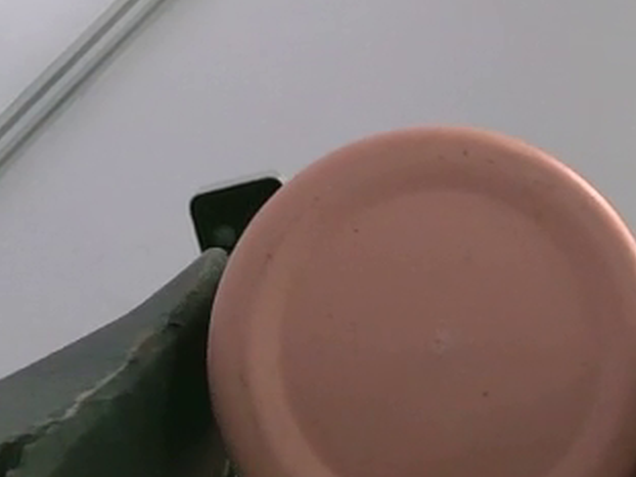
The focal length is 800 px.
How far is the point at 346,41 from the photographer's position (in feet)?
2.594

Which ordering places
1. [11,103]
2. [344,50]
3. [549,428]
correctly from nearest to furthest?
[549,428], [344,50], [11,103]

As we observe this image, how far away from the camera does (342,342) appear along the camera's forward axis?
10.3 centimetres

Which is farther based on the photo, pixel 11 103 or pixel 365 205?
pixel 11 103

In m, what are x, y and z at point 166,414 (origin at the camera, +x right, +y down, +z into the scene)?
(-0.014, 0.017, 0.083)

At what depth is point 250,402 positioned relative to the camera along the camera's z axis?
10.2 cm

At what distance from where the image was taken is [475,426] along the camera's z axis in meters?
0.098

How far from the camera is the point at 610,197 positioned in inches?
26.40

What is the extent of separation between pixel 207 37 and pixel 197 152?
0.125 metres

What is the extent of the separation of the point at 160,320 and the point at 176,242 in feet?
2.285

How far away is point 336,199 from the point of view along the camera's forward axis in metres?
0.107

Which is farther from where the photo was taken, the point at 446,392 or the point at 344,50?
the point at 344,50

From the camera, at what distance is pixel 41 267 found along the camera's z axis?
828 millimetres

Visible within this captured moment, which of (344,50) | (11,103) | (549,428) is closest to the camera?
(549,428)

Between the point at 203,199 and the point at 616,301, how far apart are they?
261mm

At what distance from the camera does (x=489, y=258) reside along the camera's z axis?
0.103 metres

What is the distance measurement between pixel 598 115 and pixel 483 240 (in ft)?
2.095

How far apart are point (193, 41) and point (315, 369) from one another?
0.784 meters

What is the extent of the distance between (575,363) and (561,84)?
2.156 feet

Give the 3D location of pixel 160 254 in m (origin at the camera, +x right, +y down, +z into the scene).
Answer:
(-0.146, 0.014, 0.797)

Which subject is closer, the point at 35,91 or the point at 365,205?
the point at 365,205

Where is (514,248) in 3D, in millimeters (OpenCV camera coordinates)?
(26, 1, 103)

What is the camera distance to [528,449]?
0.317 ft
